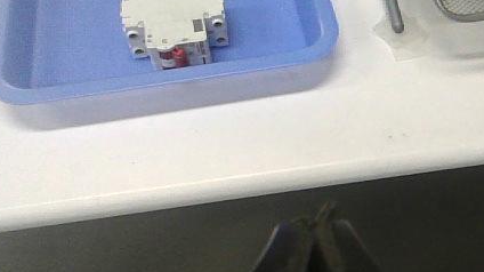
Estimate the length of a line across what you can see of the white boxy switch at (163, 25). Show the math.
Actual span ≈ 7.4 cm
Edge pixels: (124, 31), (225, 18)
Apparent span = √((225 − 124)² + (31 − 18)²) = 102 px
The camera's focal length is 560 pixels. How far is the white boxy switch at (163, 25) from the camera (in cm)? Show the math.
Distance from the camera = focal length × actual span / apparent span = 560 × 7.4 / 102 = 40.6 cm
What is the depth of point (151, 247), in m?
1.02
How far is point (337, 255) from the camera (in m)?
0.10
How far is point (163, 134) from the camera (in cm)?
40.7
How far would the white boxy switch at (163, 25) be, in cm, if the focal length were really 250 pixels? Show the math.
Distance from the camera = focal length × actual span / apparent span = 250 × 7.4 / 102 = 18.1 cm
